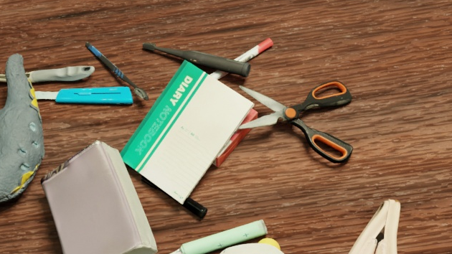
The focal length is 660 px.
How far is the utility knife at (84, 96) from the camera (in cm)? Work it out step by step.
Edges: (36, 95), (132, 95)
True size parallel to the image plane: about 17.8 cm
Size in pixels = 132 - 36 = 96 px
Depth = focal length * true size / size in pixels = 660 * 17.8 / 96 = 122.4 cm
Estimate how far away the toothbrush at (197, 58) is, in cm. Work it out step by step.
Edges: (142, 45), (250, 71)
True size parallel to the image plane: about 20.4 cm
Size in pixels = sqrt((250 - 142)^2 + (71 - 45)^2) = 111 px
Depth = focal length * true size / size in pixels = 660 * 20.4 / 111 = 121.3 cm
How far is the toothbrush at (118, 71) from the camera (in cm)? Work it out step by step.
Edges: (85, 43), (148, 99)
True size parallel to the image plane: about 15.6 cm
Size in pixels = sqrt((148 - 85)^2 + (99 - 43)^2) = 84 px
Depth = focal length * true size / size in pixels = 660 * 15.6 / 84 = 122.6 cm
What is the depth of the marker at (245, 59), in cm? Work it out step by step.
Edges: (213, 77), (272, 40)
True size parallel to the image plane: about 12.9 cm
Size in pixels = sqrt((272 - 213)^2 + (77 - 40)^2) = 70 px
Depth = focal length * true size / size in pixels = 660 * 12.9 / 70 = 121.6 cm
